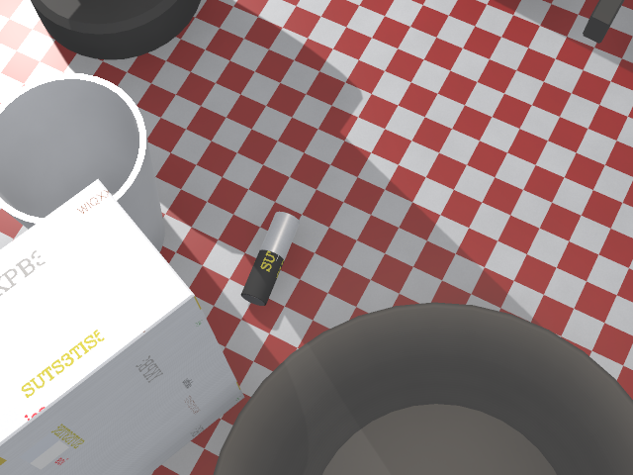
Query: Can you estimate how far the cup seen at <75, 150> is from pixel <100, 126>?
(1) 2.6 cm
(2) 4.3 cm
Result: 1
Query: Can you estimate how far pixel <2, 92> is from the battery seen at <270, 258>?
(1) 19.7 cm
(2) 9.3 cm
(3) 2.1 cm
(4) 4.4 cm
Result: 1
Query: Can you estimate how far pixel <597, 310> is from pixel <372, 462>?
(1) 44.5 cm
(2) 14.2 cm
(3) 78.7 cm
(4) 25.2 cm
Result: 2
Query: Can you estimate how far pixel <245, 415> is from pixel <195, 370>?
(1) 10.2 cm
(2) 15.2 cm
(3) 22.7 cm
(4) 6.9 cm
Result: 4
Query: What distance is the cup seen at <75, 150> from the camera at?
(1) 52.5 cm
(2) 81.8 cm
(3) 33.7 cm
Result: 1
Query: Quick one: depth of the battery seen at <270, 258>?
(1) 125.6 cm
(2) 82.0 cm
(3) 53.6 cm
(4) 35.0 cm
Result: 3
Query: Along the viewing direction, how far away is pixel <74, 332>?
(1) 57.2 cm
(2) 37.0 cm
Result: 2
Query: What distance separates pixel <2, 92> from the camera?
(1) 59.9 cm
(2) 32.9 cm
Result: 1
